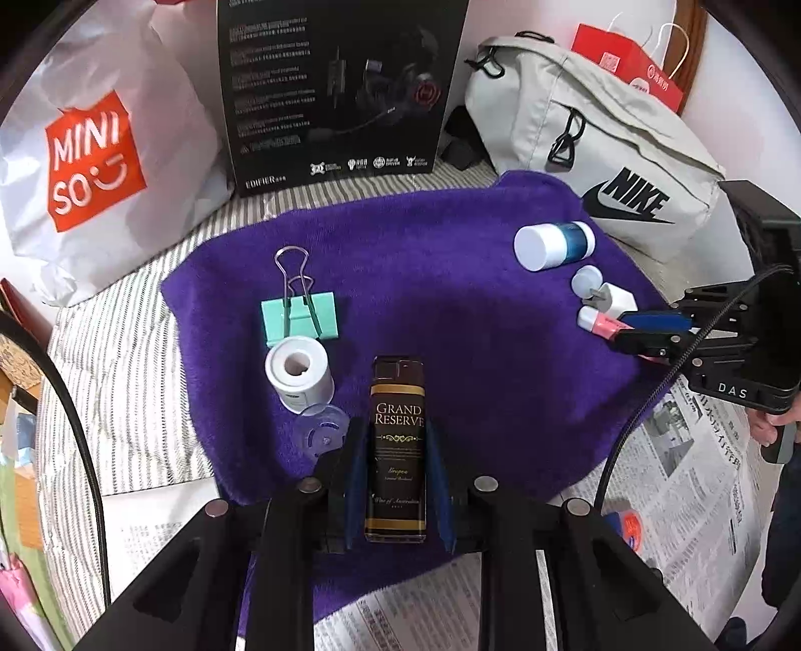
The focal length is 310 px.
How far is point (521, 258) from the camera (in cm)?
22.3
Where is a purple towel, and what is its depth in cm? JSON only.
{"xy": [451, 301], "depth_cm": 19.7}
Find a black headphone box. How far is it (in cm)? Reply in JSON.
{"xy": [341, 85], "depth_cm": 18.7}
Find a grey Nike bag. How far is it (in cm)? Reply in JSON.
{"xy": [601, 150], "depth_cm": 20.9}
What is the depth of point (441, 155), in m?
0.33
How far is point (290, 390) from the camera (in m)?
0.12
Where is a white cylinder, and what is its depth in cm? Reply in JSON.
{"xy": [299, 378], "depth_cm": 12.8}
